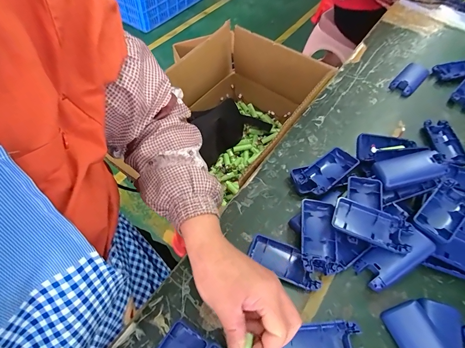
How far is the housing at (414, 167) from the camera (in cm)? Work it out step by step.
Endpoints: (378, 178), (444, 162)
True span ~ 9.5 cm
Span in pixels = sqrt((444 - 378)**2 + (178 - 162)**2) = 68 px
Focal length ~ 280 px
Distance = focal length * true span / span in pixels = 280 * 9.5 / 68 = 39.1 cm
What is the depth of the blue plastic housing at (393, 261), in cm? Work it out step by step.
Endpoints: (368, 286), (432, 241)
True span ~ 9.4 cm
Span in pixels = sqrt((432 - 368)**2 + (286 - 241)**2) = 78 px
Distance = focal length * true span / span in pixels = 280 * 9.4 / 78 = 33.7 cm
